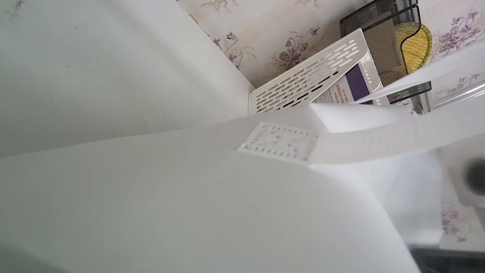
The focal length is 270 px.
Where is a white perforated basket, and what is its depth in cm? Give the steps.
Location: (305, 81)
Edges: (248, 102), (372, 58)
Apparent size = sqrt((372 - 248)^2 + (102 - 58)^2) = 132 px
Actual size ≈ 28.5 cm
Depth = focal length * actual size / apparent size = 270 * 28.5 / 132 = 58.3 cm
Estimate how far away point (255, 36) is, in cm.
64.0
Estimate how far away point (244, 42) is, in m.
0.646
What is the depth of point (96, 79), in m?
0.300
